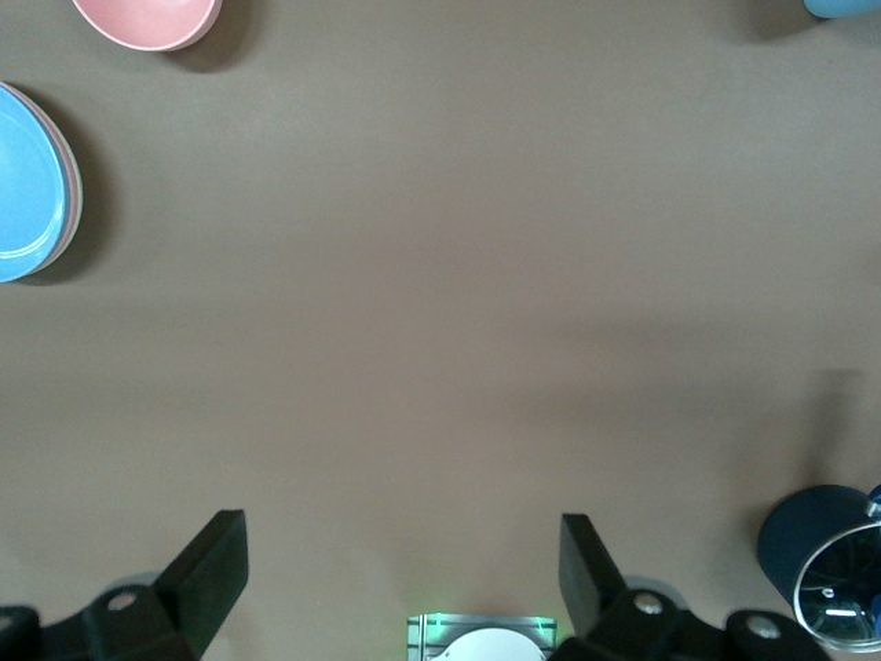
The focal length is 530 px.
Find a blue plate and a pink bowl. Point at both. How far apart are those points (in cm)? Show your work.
Blue plate: pixel (29, 181), depth ≈ 53.1 cm
Pink bowl: pixel (146, 21), depth ≈ 49.1 cm
Offset across the image ≈ 19.6 cm
Depth offset = 53.1 - 49.1 = 4.0 cm
Distance = sqrt(offset across the image^2 + depth offset^2) = sqrt(19.6^2 + 4.0^2) = 20.0 cm
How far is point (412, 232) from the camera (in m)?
0.556
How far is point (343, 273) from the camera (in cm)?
56.8
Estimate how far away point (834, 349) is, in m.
0.590
